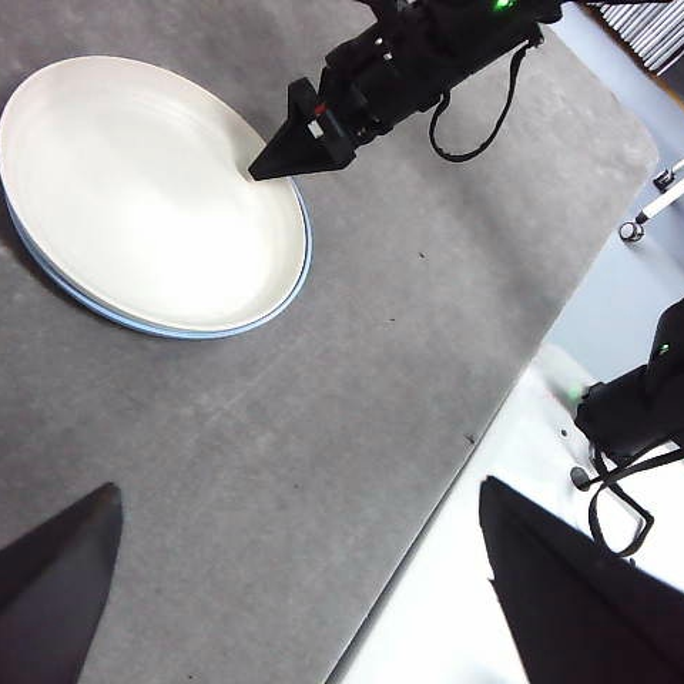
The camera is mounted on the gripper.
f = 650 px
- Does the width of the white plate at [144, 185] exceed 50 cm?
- Nope
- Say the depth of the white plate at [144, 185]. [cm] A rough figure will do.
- Approx. 44 cm
